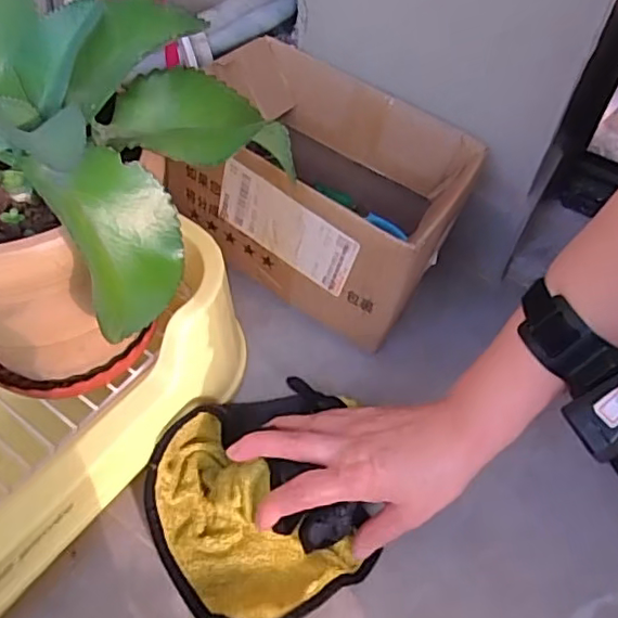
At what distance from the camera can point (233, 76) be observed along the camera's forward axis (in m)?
0.52

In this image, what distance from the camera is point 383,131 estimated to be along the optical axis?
1.785ft

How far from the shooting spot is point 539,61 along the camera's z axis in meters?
0.46

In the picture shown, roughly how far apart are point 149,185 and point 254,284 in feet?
0.84

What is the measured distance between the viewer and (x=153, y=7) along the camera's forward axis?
352 mm

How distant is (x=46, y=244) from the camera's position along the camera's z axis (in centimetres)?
31.2

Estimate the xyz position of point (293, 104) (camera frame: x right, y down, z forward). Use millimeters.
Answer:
(-14, -193, 557)

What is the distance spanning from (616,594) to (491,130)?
357 millimetres

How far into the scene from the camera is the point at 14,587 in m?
0.40

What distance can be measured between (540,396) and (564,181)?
0.33m

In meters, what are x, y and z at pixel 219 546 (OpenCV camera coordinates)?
(-0.060, 0.159, 0.451)

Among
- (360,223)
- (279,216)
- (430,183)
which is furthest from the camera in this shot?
(430,183)

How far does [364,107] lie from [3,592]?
1.454 feet

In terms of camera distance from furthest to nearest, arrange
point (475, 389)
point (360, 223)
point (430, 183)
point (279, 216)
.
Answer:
point (430, 183) > point (279, 216) > point (360, 223) > point (475, 389)

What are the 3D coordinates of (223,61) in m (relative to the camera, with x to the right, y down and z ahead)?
(-0.072, -0.214, 0.510)

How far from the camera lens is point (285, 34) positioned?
59.7cm

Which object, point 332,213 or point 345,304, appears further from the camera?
point 345,304

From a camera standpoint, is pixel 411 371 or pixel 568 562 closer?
pixel 568 562

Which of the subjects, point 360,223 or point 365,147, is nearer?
point 360,223

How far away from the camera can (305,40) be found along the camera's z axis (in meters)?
0.56

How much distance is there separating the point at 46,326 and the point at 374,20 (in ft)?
1.16

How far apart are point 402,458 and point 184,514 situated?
161 mm

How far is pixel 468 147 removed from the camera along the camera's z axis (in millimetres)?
514
